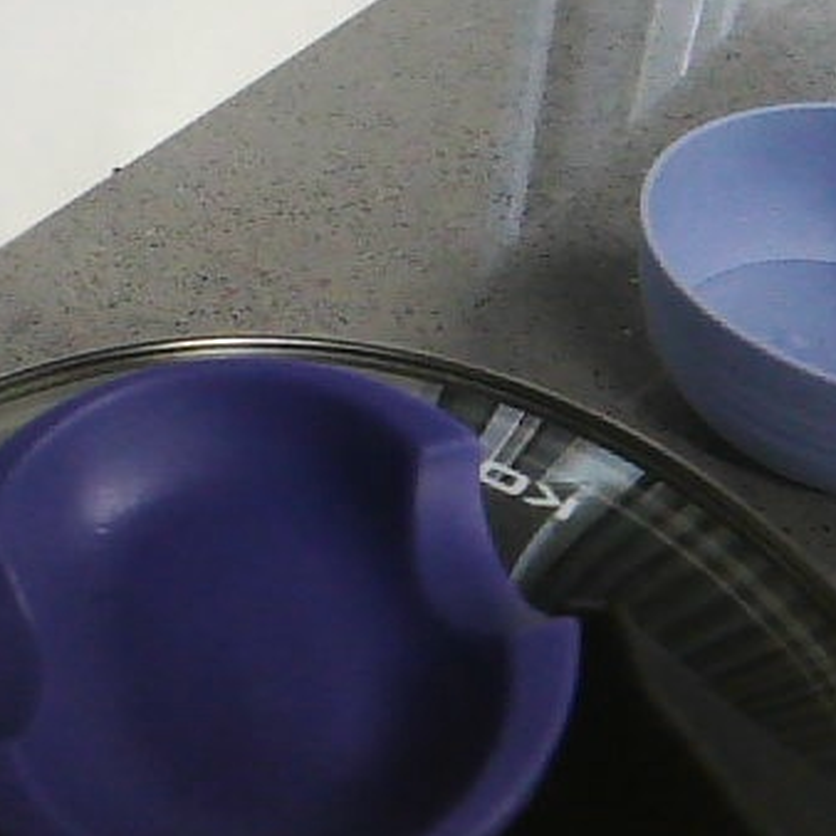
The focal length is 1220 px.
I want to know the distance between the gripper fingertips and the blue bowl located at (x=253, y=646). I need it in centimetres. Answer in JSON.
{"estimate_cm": 0.4}

